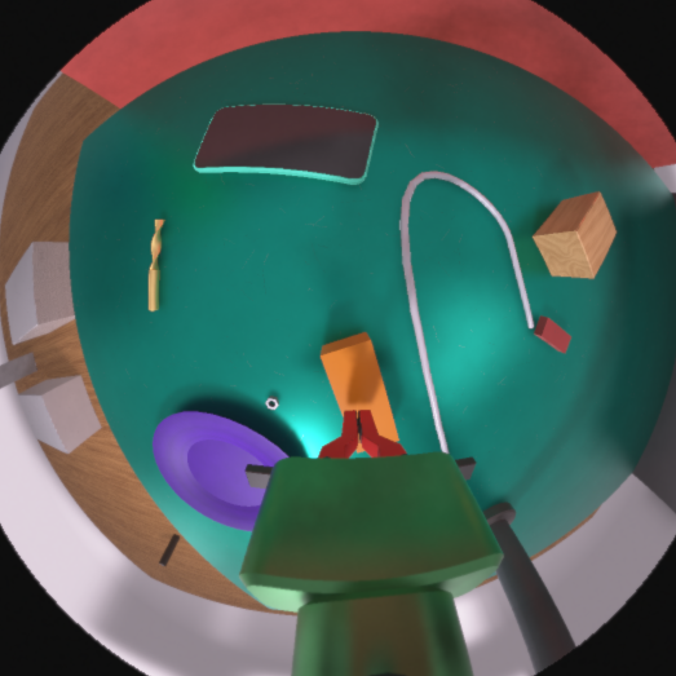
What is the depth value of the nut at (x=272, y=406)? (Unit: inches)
7.6 inches.
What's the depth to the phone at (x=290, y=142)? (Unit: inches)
5.5 inches.
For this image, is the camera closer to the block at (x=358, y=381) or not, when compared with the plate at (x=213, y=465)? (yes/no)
Yes.
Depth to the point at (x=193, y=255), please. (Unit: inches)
6.5 inches.
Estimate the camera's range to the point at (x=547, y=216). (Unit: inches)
6.2 inches.
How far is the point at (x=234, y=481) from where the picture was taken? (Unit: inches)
8.4 inches.
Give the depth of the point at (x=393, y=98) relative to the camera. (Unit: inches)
5.3 inches.
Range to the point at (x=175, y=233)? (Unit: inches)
6.3 inches.
